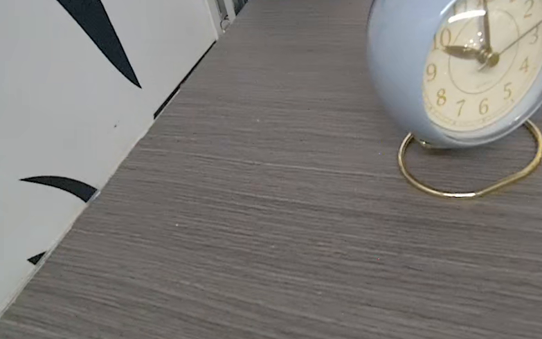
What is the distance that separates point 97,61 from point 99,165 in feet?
0.24

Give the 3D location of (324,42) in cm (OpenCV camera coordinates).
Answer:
(4.3, -8.8, 36.7)

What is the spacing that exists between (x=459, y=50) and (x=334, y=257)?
100mm

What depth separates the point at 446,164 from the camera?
243 mm

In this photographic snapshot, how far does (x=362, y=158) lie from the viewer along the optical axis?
263 millimetres

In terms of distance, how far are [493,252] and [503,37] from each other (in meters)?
0.09

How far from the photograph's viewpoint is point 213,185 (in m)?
0.28

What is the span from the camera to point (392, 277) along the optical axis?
202 mm

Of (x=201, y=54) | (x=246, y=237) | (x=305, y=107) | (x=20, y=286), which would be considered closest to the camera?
(x=246, y=237)

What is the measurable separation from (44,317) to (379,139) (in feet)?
0.65

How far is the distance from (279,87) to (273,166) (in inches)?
3.07

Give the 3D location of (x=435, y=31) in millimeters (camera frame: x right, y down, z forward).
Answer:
(66, -50, 186)

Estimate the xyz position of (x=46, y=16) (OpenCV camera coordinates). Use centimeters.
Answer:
(-14.9, -9.4, 34.6)

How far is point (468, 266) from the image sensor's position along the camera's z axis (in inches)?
7.72

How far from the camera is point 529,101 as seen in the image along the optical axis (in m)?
0.21

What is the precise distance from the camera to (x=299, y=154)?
0.28 meters

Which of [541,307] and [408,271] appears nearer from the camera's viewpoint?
[541,307]

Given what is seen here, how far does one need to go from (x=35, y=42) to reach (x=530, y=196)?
32.0cm

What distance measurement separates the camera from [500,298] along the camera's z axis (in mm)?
181

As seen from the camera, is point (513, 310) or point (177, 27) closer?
point (513, 310)

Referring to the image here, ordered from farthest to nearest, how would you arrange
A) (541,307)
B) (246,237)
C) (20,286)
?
(20,286) > (246,237) > (541,307)

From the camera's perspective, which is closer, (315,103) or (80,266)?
(80,266)

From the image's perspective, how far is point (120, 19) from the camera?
1.336 ft
